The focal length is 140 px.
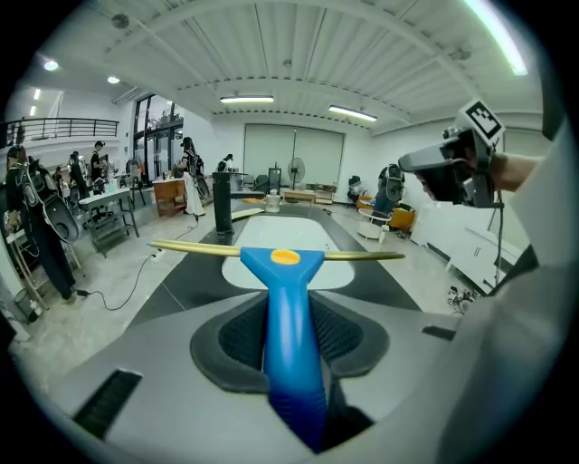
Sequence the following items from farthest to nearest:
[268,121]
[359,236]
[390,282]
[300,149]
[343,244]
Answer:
[300,149]
[268,121]
[359,236]
[343,244]
[390,282]

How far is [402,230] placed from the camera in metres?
2.649

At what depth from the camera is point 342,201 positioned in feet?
16.172

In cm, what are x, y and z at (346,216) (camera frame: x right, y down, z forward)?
(157.8, -34.1, 357.3)

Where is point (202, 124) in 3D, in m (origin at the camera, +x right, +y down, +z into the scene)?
(-2.877, -3.468, 3.441)

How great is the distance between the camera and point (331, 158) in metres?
4.523

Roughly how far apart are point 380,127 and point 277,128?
11.347 ft

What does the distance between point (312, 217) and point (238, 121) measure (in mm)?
4864

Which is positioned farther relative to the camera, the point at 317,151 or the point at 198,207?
the point at 317,151

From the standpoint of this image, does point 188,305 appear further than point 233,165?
No

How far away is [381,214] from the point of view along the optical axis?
2102mm

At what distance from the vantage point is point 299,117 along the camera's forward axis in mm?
3786

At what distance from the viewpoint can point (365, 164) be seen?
14.745ft

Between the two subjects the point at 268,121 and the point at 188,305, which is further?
the point at 268,121

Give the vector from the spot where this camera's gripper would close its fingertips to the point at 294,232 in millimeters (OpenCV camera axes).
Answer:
(15, -38, 414)

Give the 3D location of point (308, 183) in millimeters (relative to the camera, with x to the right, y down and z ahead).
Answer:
(712, -1646, 4821)

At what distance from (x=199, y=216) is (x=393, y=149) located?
551.1 centimetres

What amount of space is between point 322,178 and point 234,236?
4986mm

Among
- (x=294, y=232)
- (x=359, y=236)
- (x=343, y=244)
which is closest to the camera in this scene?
(x=343, y=244)

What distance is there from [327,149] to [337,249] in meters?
5.095

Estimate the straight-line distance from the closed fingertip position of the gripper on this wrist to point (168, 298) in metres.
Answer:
0.211

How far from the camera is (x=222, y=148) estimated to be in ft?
12.686

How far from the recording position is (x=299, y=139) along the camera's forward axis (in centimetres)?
419.8

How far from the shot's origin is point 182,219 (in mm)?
2235

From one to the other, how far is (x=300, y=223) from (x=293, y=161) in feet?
13.518

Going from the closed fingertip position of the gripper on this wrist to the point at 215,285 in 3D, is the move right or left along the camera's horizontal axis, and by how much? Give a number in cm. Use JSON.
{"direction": "left", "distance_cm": 13.2}

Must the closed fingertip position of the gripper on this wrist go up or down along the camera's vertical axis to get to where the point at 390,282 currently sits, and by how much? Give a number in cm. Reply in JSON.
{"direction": "down", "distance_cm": 6.1}
